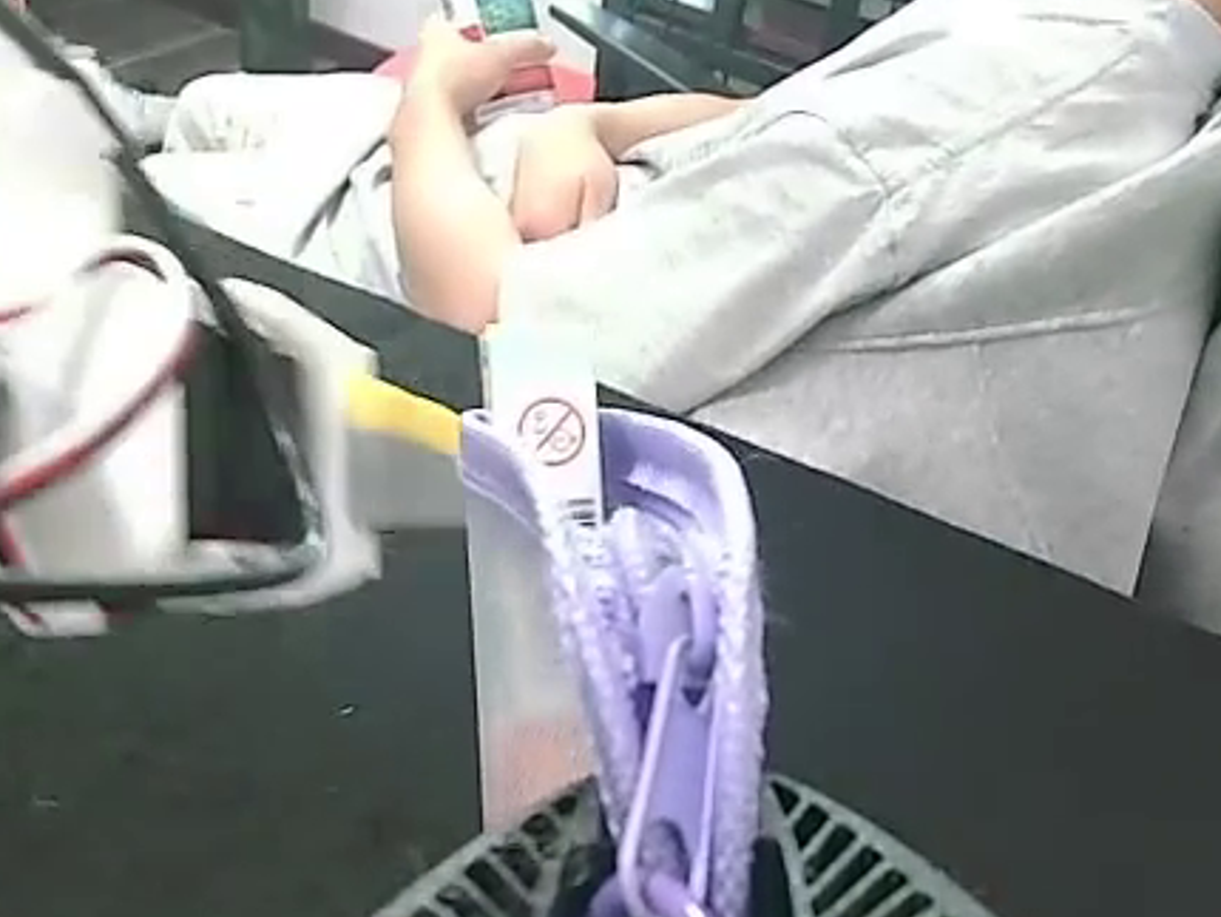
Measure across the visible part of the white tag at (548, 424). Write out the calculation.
Physical size ≈ 1.2 cm
Edges: (497, 428), (596, 422)
Size in pixels = √((596 - 497)² + (428 - 422)²) = 99 px
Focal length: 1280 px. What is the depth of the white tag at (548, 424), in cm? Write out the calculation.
Distance from the camera = focal length × physical size / size in pixels = 1280 × 1.2 / 99 = 15.5 cm
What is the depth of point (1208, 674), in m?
0.478
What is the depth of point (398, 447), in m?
0.214
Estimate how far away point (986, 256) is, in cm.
53.9
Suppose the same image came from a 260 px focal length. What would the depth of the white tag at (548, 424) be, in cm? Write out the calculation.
Distance from the camera = focal length × physical size / size in pixels = 260 × 1.2 / 99 = 3.2 cm
